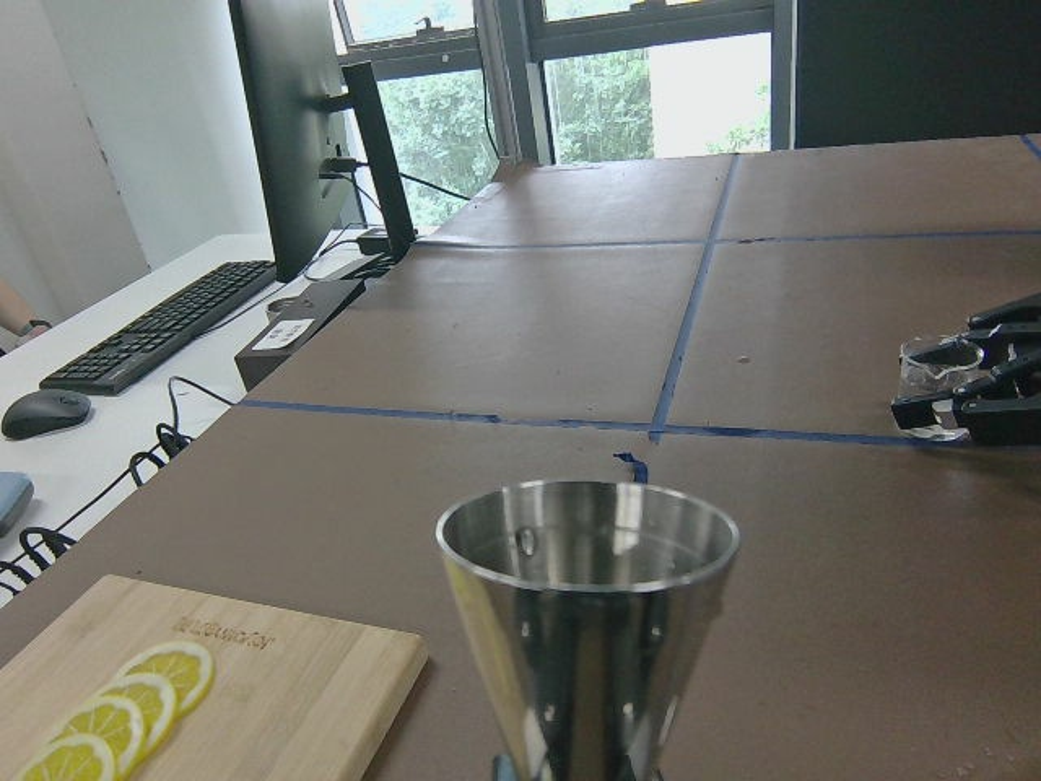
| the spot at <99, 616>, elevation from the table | 1.8cm |
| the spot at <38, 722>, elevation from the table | 1.8cm |
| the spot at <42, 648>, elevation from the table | 1.8cm |
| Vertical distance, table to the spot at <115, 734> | 2.8cm |
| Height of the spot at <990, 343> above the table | 6.4cm |
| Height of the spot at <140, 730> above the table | 2.8cm |
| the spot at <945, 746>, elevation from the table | 0.0cm |
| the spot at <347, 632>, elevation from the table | 1.7cm |
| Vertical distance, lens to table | 32.9cm |
